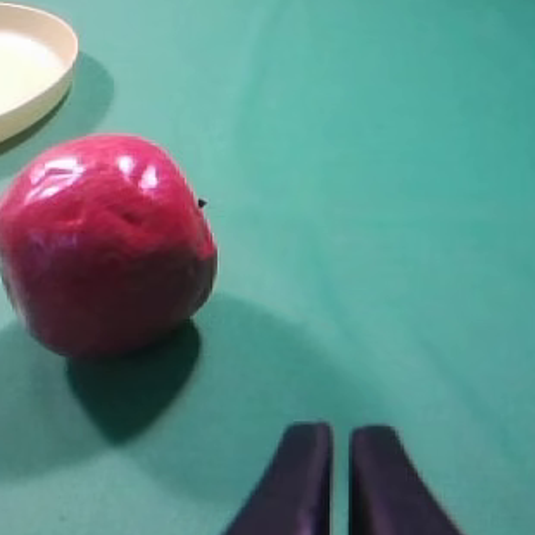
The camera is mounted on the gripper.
(1) I'd like to know the width of the apple at x=102, y=247. I need it in centimeters.
Solution: Roughly 6.8 cm.
(2) depth from camera for the apple at x=102, y=247
I need it in centimeters.
Solution: 27.0 cm, roughly.
